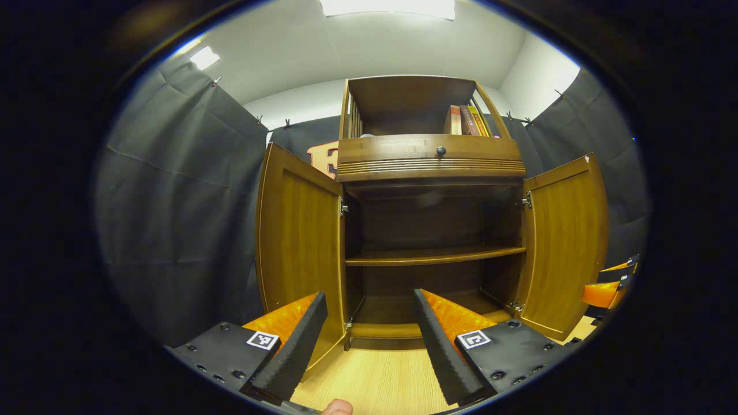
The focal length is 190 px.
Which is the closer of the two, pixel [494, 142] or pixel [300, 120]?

Pixel [494, 142], I think.

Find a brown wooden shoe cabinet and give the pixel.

[430, 158]

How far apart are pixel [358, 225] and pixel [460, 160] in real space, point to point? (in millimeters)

Straight line: 452 mm.

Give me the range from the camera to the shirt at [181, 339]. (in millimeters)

I can't see the shirt here.

